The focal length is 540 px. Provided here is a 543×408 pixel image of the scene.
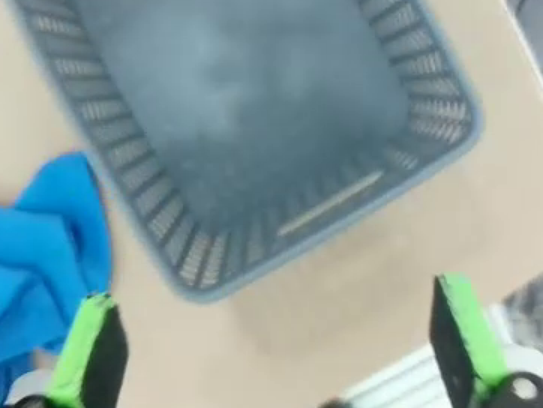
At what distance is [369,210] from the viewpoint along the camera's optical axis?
0.326 meters

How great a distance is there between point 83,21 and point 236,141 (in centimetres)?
16.2

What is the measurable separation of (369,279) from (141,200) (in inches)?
8.57

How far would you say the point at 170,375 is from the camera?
47.8 cm

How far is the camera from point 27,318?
1.375 feet

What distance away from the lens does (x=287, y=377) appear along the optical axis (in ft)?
1.581

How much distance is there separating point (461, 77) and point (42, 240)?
342 mm

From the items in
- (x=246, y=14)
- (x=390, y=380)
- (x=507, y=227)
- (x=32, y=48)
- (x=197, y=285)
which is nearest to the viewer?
(x=32, y=48)

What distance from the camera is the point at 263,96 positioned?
0.427 m

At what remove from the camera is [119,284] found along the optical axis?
459mm

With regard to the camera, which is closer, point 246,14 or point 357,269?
point 246,14

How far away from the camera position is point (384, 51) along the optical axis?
1.376 feet

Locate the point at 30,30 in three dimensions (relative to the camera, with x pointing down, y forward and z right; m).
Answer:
(-0.104, 0.299, -0.148)

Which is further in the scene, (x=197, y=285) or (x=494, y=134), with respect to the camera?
(x=494, y=134)

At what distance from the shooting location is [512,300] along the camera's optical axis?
1408 millimetres

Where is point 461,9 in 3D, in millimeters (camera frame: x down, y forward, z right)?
(-162, 417, 159)

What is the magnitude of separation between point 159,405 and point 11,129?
0.284m

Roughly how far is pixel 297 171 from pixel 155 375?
8.97 inches

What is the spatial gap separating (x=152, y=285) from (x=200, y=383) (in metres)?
0.103

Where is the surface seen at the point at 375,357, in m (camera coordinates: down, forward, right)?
(0.142, 0.482, 0.095)

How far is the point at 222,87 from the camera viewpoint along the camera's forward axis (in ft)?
1.395

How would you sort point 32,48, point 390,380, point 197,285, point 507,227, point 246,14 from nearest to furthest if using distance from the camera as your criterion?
point 32,48 → point 197,285 → point 246,14 → point 507,227 → point 390,380

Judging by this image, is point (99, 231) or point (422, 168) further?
point (99, 231)
